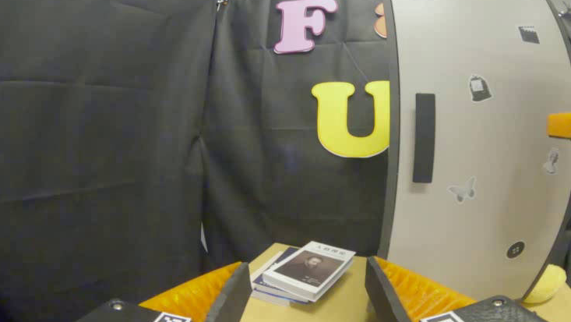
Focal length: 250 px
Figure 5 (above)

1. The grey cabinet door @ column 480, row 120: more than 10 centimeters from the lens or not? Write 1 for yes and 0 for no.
1
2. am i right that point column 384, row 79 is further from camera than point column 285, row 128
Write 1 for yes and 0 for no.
0
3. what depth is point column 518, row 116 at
27.1 centimeters.
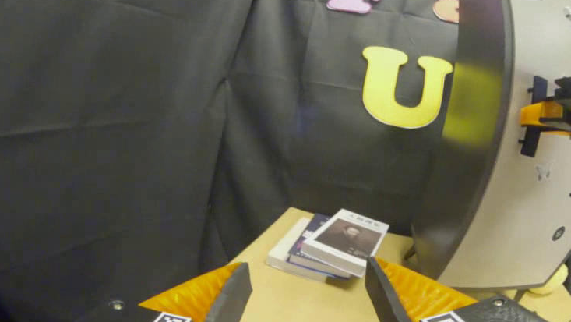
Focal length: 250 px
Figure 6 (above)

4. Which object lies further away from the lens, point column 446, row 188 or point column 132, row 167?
Point column 132, row 167.
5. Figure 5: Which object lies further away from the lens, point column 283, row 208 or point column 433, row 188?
Point column 283, row 208.
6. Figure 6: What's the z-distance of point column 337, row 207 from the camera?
95.9 centimeters.
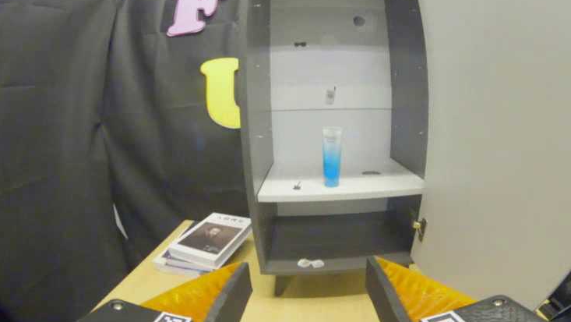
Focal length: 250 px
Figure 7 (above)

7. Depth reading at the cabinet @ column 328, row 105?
73.3 centimeters.
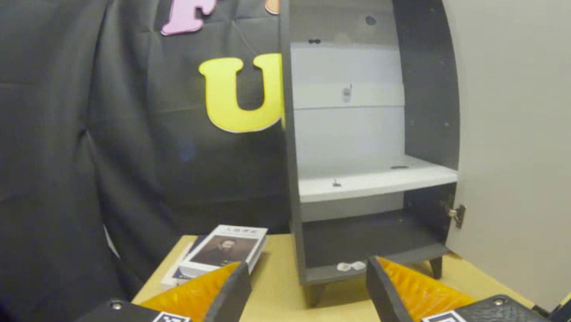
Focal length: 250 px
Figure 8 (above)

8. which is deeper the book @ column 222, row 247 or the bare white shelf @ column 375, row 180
The book.
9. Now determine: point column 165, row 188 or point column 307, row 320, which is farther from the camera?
Point column 165, row 188.
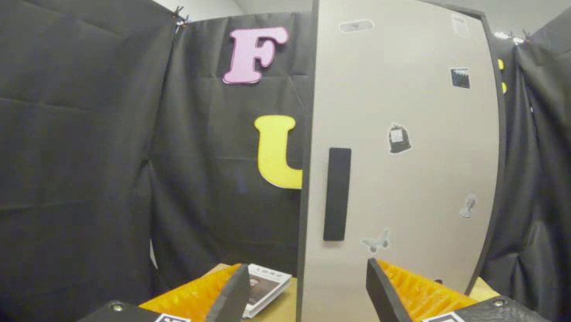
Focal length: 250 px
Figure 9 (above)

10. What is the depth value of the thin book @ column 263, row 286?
72.8 centimeters.
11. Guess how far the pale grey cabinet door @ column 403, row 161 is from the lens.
39.9 centimeters.
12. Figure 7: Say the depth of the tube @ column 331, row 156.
51.0 centimeters.
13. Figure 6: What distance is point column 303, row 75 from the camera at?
90.3 centimeters.
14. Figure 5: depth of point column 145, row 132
86.6 centimeters.
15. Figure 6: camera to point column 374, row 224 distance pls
73.6 centimeters.
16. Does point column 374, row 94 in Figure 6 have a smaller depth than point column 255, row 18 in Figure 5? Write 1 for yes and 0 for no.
1
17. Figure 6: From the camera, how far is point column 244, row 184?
100.4 centimeters.
